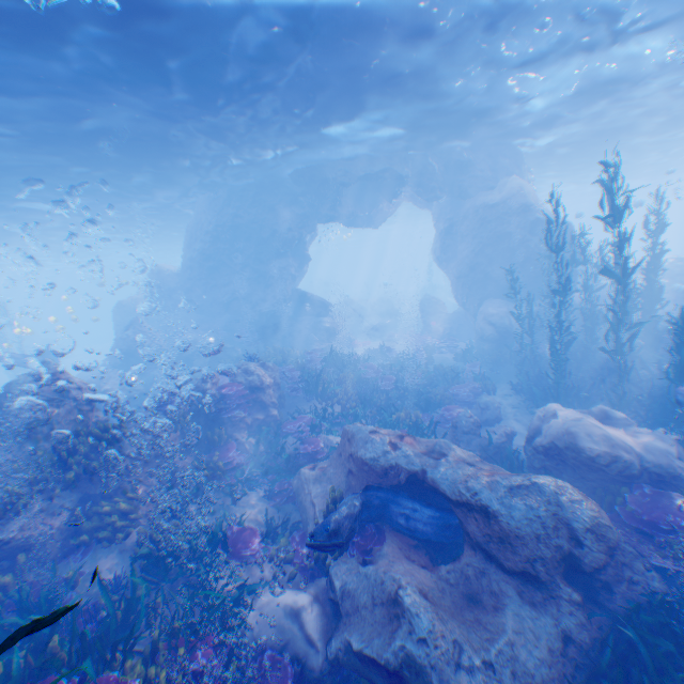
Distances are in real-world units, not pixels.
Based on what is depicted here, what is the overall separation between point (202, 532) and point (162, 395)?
4237mm

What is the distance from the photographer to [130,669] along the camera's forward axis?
540 centimetres

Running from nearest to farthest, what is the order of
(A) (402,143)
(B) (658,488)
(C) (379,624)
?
(C) (379,624) < (B) (658,488) < (A) (402,143)

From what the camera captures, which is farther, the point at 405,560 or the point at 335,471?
the point at 335,471

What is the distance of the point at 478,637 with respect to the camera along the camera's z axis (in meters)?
5.25

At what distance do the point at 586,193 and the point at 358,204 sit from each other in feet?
138

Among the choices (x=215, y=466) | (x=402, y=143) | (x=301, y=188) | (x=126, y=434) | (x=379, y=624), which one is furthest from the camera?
(x=301, y=188)

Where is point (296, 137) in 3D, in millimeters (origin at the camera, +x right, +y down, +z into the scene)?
(-2162, -9743, 16281)

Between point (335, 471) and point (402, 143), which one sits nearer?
point (335, 471)

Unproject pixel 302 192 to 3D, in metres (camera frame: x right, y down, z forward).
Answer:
(-2.54, -9.72, 22.30)

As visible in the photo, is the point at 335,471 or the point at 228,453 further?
the point at 228,453

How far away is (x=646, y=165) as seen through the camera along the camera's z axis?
33.6m

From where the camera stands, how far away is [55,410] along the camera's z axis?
9047 millimetres

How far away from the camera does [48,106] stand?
11.3 meters

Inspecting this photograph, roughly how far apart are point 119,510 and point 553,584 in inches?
368

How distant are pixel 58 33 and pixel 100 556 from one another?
492 inches

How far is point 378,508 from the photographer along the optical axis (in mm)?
7879

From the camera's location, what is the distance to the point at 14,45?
28.1ft

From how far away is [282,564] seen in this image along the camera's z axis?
25.8 feet

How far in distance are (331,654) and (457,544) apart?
339 cm

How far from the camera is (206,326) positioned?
25.6 m

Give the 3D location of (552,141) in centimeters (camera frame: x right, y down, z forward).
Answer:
(1361, -1298, 2216)

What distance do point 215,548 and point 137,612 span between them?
172 cm
